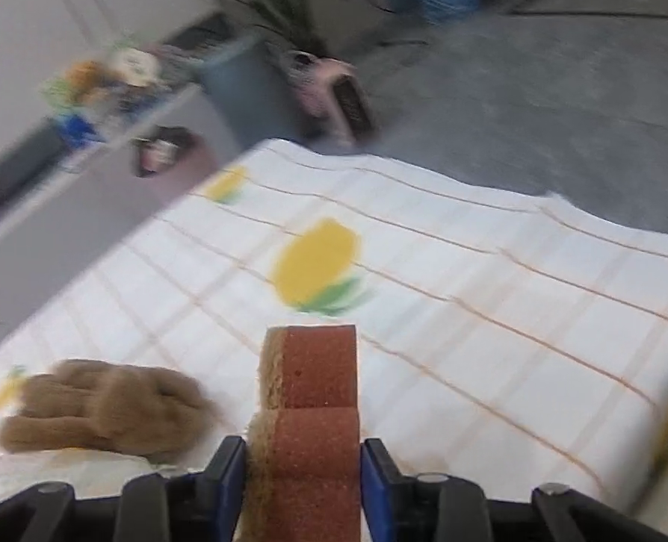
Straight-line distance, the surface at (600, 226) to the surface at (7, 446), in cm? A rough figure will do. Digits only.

43

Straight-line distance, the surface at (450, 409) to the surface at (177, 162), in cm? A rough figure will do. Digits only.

130

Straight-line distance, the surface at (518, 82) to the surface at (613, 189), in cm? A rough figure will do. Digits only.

69

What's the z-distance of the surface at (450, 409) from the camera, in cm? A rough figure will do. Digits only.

30

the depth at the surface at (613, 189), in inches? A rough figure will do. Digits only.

43

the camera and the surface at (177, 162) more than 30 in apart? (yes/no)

yes

